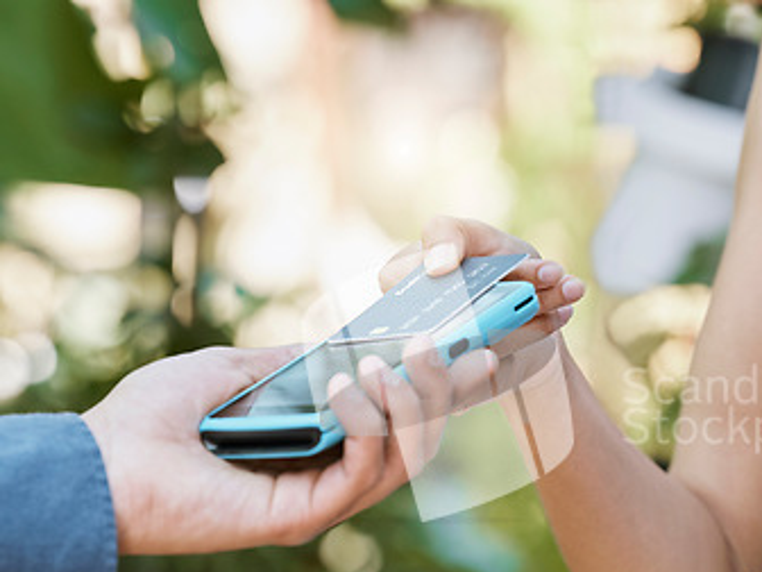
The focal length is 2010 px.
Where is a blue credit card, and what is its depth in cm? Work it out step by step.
Pixel: (427, 300)
Edges: (332, 343), (527, 255)
Apparent size = √((527 − 332)² + (343 − 255)²) = 214 px
Real size ≈ 8.5 cm
Depth = focal length × real size / apparent size = 2010 × 8.5 / 214 = 79.8 cm
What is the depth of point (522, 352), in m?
0.844
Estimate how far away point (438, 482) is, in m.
0.839
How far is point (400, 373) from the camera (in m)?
0.755
